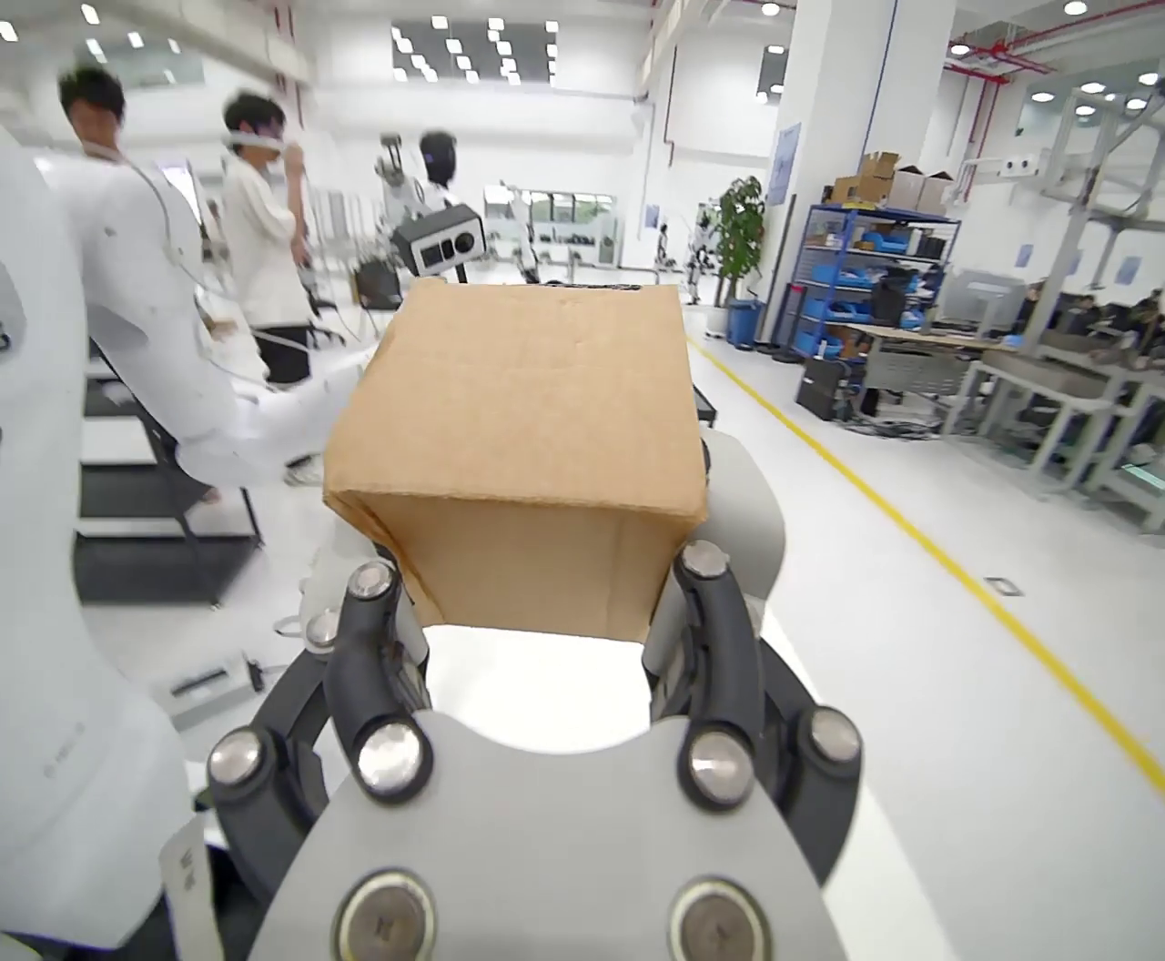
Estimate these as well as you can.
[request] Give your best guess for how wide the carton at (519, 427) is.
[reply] 7.7 cm
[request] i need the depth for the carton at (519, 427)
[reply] 9.3 cm
